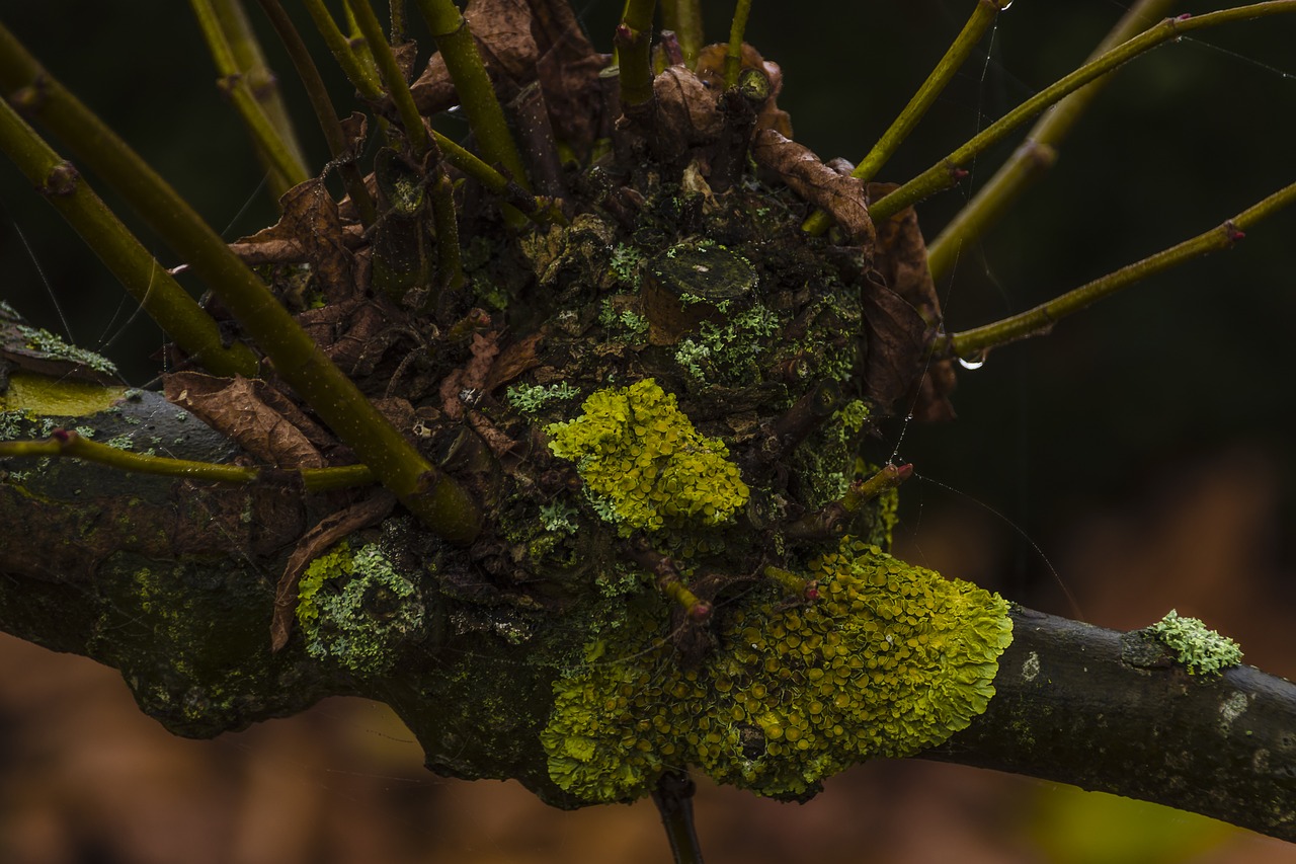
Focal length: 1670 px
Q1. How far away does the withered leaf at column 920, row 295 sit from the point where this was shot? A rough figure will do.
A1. 32 cm

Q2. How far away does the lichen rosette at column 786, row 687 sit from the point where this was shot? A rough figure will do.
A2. 27 cm

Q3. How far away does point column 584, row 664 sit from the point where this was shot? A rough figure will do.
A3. 28 cm

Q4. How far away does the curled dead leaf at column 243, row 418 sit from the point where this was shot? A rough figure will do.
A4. 26 cm

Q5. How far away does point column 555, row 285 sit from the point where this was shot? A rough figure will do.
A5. 29 cm

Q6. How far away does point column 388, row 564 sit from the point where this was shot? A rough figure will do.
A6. 27 cm

